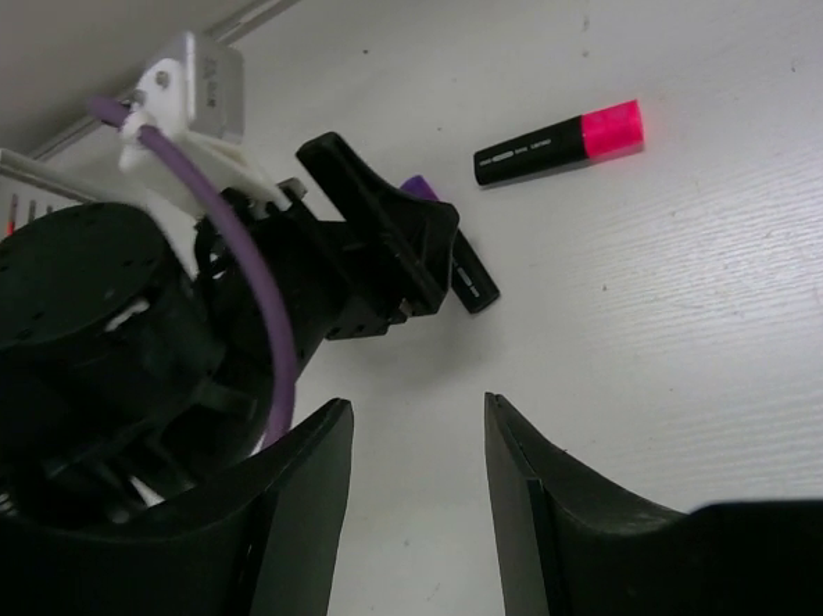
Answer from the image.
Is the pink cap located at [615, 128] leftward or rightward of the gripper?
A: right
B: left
A
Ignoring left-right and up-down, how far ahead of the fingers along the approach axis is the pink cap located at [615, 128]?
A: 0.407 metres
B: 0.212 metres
B
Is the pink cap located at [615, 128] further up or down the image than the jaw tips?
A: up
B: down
A
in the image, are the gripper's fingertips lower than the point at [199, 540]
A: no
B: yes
A
